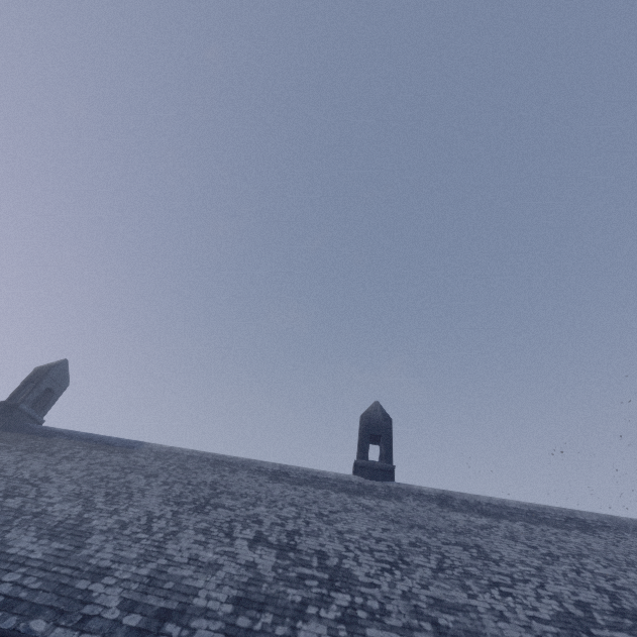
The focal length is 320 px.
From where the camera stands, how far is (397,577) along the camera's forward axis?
900 cm

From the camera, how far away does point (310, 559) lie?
30.6 feet

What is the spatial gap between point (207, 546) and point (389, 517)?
647 centimetres

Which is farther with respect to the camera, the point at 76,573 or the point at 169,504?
the point at 169,504

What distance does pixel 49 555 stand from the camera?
8575 mm

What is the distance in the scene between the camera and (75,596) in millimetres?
7485

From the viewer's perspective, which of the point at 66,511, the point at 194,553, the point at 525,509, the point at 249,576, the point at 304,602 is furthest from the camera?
the point at 525,509

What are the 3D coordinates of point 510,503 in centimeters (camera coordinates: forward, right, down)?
(1346, 797, 773)

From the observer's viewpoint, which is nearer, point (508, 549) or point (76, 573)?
point (76, 573)

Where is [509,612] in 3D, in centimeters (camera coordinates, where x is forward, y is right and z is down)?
(818, 482, 746)

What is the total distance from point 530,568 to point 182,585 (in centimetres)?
1008

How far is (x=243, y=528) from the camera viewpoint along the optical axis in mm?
10419

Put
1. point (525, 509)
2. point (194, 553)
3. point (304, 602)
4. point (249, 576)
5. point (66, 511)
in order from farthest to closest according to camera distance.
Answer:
point (525, 509) → point (66, 511) → point (194, 553) → point (249, 576) → point (304, 602)

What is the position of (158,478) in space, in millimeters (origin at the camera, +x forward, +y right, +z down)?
(13032, -6463, 6504)

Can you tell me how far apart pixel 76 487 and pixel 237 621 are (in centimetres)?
841

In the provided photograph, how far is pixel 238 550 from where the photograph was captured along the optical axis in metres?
9.37

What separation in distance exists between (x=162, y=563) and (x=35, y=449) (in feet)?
33.3

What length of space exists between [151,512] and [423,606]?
28.3ft

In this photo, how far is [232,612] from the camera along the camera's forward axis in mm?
7422

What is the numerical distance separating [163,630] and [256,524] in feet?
13.3

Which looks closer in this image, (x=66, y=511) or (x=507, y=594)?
(x=507, y=594)

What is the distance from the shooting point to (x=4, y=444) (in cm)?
1451

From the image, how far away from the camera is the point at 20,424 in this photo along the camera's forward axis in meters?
16.9
